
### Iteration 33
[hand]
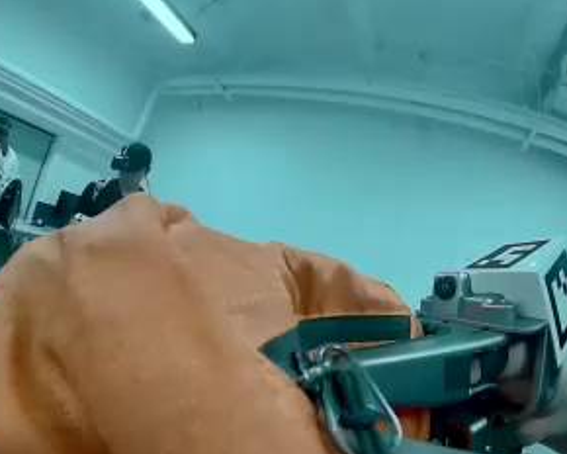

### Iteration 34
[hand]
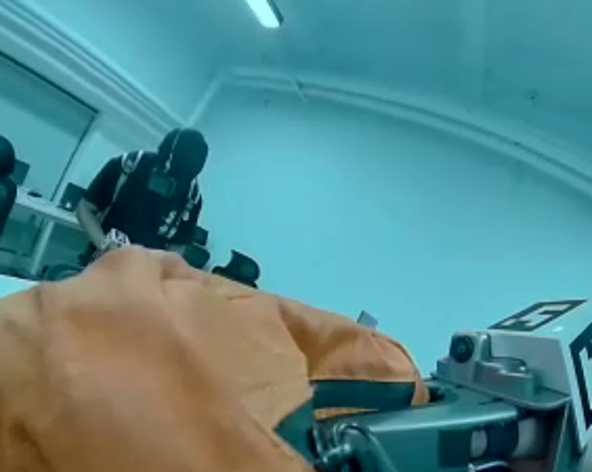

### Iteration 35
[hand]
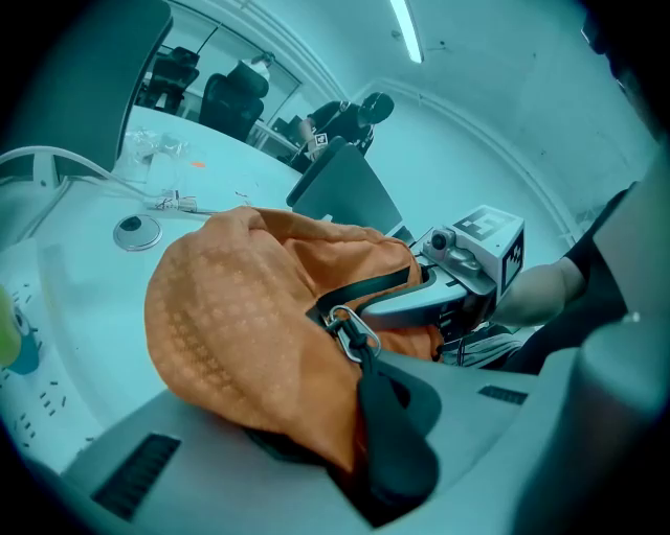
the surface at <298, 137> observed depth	212 centimetres
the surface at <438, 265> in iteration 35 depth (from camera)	16 centimetres
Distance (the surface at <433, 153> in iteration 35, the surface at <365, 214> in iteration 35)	213 centimetres
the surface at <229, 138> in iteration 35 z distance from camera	52 centimetres
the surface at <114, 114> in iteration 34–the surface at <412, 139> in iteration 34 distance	276 centimetres
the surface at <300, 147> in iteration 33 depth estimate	265 centimetres
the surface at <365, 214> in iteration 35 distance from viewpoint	64 centimetres
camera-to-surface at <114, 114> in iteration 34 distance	301 centimetres
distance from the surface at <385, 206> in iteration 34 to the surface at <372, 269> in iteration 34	50 centimetres
